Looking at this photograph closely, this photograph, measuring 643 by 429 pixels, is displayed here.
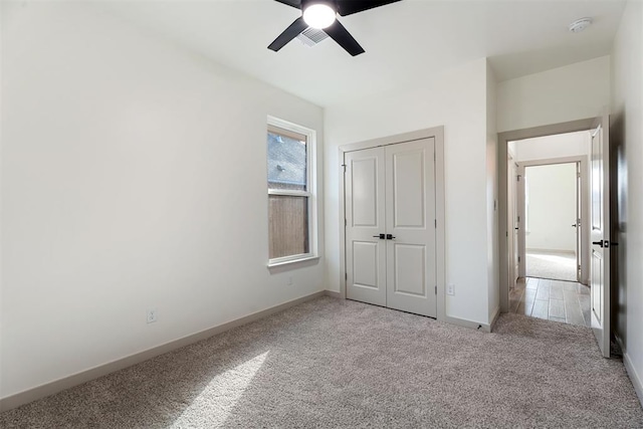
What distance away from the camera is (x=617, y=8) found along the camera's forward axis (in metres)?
2.21

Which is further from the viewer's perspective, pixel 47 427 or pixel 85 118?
pixel 85 118

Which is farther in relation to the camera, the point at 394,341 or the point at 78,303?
the point at 394,341

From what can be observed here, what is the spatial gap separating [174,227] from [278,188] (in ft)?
4.63

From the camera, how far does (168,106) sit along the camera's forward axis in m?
2.59

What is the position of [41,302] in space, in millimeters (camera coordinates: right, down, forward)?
(-1843, 582, 1947)

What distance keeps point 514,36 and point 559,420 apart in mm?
2880

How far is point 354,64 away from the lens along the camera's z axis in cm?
305

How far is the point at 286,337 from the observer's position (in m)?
2.86

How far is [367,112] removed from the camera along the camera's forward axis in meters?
3.86

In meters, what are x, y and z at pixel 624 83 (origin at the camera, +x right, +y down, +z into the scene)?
(2.37, -1.02, 2.32)

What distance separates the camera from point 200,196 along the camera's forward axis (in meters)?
2.82

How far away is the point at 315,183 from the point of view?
4.17 metres

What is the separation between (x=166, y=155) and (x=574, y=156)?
602 cm

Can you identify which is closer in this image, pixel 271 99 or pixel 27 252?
pixel 27 252

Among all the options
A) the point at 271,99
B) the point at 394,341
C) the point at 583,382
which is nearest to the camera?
the point at 583,382

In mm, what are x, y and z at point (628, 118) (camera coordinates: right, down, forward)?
(2290, -719, 2205)

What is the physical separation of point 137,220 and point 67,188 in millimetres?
493

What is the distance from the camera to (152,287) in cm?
249

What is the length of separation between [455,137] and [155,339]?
3.48 m

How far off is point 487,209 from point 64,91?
145 inches

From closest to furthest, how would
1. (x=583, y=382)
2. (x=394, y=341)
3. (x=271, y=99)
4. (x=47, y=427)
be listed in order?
1. (x=47, y=427)
2. (x=583, y=382)
3. (x=394, y=341)
4. (x=271, y=99)

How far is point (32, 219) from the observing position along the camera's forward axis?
6.26 feet
